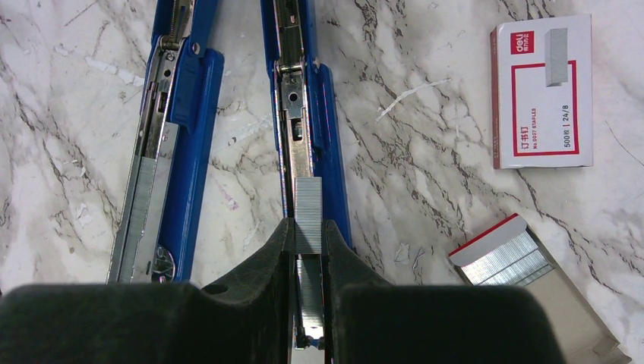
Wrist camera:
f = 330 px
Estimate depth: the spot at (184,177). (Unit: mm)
190 millimeters

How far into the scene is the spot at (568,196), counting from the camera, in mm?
157 millimeters

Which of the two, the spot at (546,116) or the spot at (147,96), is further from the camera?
The spot at (147,96)

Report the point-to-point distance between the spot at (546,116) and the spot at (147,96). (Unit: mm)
197 millimeters

